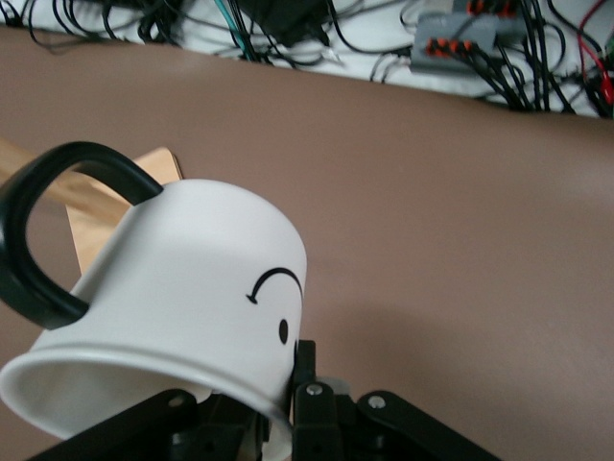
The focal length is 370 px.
For this photo, is the cup at (x=192, y=287) or the power strip at (x=460, y=37) closer to the camera?
=> Going with the cup.
For this photo, is pixel (x=273, y=49) or pixel (x=415, y=279) closer to the camera?
=> Going with pixel (x=415, y=279).
For this photo, is pixel (x=106, y=353) or pixel (x=419, y=162) closer to the camera?
=> Going with pixel (x=106, y=353).
Using depth, how far is the cup at (x=192, y=287) from pixel (x=106, y=353) in inches?
=> I get 1.2 inches.
Depth of pixel (x=381, y=171) from the viewer in inches?
=> Looks like 17.9 inches.
In the actual world, the power strip at (x=460, y=37) is how far from pixel (x=419, y=162) in inches?
=> About 6.1 inches, straight-line.
